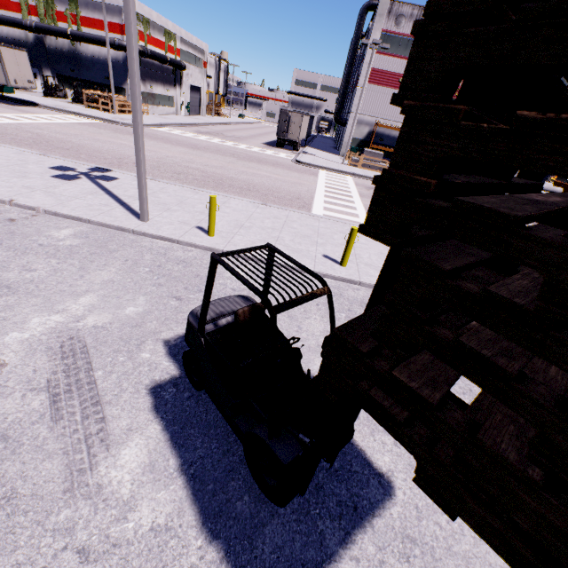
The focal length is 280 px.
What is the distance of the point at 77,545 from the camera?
8.56ft

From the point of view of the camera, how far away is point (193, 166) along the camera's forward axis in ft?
56.5

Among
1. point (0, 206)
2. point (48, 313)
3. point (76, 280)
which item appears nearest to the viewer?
point (48, 313)

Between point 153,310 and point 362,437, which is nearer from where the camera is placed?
point 362,437

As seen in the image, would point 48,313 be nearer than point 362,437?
No

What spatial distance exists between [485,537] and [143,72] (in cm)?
4776

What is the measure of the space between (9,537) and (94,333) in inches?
107

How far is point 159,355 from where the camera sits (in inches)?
181

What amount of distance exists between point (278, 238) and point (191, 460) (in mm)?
7016

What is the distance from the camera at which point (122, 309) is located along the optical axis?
536 cm

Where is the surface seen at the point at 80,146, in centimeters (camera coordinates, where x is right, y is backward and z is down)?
(-1162, -1620, -782)

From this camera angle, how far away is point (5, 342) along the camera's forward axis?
4.29 m

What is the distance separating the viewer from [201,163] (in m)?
18.3

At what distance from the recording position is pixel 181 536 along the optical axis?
279 cm

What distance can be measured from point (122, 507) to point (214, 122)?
51.2m

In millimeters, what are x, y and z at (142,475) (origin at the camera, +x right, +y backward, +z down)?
(-1577, -3164, 2131)

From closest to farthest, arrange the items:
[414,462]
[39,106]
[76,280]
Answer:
[414,462] < [76,280] < [39,106]

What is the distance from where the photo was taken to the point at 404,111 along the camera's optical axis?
0.85 meters

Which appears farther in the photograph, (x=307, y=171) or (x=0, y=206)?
(x=307, y=171)

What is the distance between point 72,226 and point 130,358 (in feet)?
17.9

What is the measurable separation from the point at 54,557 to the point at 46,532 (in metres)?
0.25

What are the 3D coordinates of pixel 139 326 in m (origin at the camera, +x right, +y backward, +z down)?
(-2.58, -5.07, 0.75)

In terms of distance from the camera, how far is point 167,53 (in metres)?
39.5
